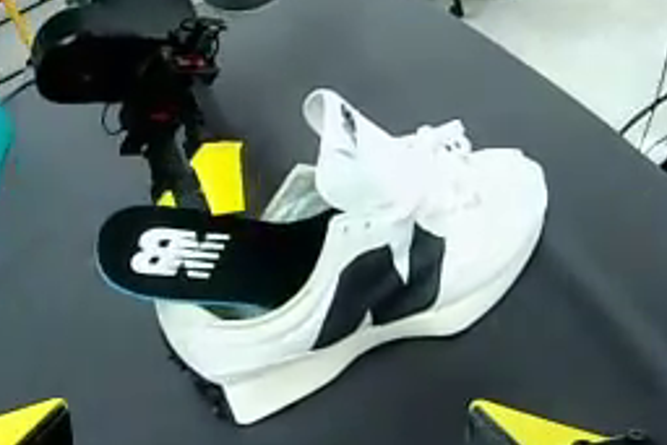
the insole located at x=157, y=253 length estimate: 12 cm
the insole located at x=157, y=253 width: 5 cm
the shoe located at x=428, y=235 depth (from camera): 34 cm
